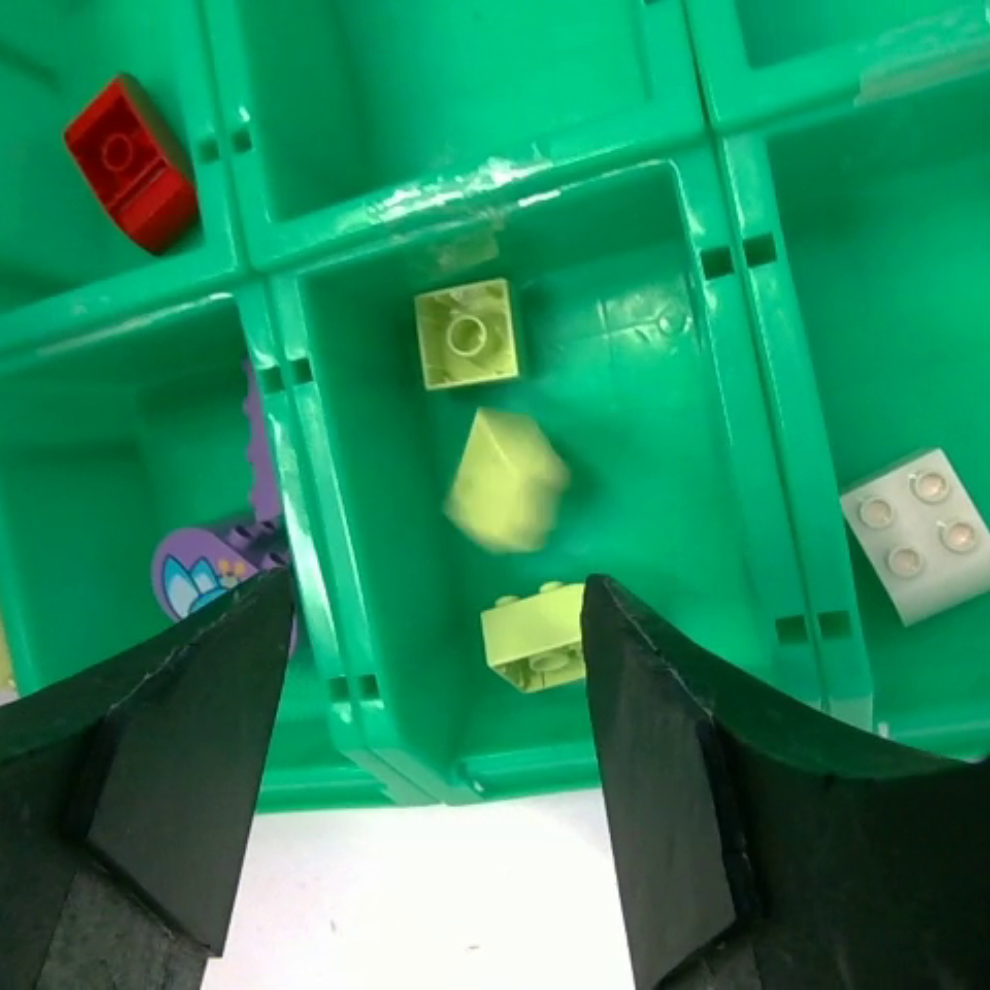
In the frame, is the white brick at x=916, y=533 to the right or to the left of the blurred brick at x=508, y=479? right
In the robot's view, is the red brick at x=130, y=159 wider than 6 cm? nope
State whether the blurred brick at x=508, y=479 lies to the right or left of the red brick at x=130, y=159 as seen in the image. right
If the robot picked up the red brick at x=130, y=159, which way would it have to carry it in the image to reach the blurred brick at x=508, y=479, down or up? down
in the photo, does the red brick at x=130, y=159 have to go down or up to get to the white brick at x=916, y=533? down
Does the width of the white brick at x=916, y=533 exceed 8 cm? nope
